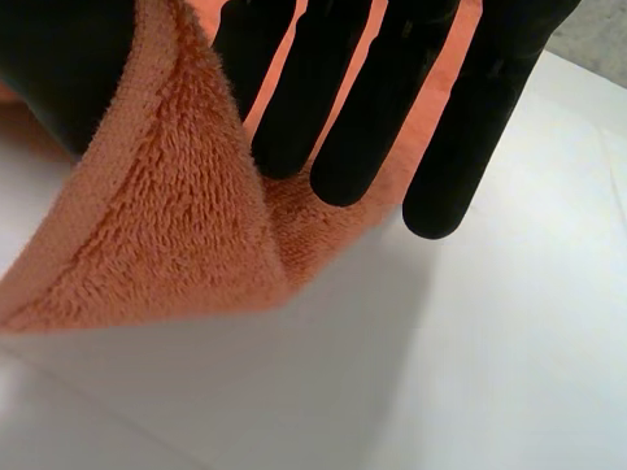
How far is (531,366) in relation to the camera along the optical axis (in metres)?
0.180

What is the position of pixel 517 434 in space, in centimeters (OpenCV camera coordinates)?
(6.0, 5.9, 15.7)

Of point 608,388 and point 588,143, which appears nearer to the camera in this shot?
point 608,388

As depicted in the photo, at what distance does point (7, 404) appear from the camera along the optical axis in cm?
10.6

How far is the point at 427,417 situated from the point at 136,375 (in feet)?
0.267

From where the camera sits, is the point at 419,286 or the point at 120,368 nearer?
the point at 120,368

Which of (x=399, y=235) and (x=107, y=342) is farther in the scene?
(x=399, y=235)

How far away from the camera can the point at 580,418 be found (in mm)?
173

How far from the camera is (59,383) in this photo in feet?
0.371

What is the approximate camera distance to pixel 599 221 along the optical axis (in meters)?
0.276

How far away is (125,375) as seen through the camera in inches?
4.71

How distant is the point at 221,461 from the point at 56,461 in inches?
1.39

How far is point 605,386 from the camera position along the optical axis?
0.189m

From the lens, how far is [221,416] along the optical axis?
0.123 meters

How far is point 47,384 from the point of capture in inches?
4.41

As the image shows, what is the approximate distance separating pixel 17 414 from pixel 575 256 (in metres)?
0.230

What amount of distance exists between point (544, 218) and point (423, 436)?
153 mm

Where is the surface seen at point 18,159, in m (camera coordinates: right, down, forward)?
(-0.092, -0.024, 0.153)

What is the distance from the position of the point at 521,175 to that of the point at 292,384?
195mm

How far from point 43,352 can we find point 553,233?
0.223m

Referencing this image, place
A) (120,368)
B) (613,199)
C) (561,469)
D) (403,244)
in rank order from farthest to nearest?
(613,199)
(403,244)
(561,469)
(120,368)

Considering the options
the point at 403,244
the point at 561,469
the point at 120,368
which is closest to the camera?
the point at 120,368

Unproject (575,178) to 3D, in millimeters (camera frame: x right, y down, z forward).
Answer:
(149, -32, 301)
